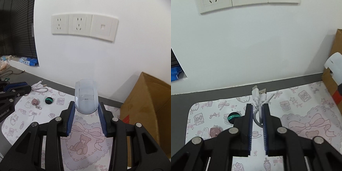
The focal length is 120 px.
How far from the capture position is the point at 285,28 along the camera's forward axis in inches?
11.78

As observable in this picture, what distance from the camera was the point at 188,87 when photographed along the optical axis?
16.66 inches

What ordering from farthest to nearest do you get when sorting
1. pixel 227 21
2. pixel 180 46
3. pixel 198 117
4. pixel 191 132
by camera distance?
pixel 198 117
pixel 191 132
pixel 180 46
pixel 227 21

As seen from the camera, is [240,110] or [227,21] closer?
[227,21]

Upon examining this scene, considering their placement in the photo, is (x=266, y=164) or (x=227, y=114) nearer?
(x=266, y=164)

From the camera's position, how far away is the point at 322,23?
0.290m

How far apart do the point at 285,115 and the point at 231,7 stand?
1.127 feet

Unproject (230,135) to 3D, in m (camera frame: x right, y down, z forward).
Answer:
(-0.017, 0.034, 0.074)

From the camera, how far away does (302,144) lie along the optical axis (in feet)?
0.222

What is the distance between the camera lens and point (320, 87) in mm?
417

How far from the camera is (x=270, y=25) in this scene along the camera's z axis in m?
0.287

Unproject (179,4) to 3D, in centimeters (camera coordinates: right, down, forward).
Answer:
(-18.9, -19.3, 19.7)

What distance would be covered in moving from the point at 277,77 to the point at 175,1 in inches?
16.49

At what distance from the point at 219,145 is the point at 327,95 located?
0.437 meters

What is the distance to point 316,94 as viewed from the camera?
401mm

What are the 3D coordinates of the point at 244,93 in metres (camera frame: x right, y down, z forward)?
(-0.044, 0.029, 0.432)

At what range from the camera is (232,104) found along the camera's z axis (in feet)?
1.330

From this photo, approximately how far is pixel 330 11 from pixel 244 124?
38.0cm

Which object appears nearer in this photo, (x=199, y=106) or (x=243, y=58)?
(x=243, y=58)

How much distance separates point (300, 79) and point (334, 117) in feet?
0.659

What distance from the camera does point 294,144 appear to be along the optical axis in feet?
0.210

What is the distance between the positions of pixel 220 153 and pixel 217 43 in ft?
1.006

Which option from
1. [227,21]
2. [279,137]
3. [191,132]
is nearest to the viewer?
[279,137]
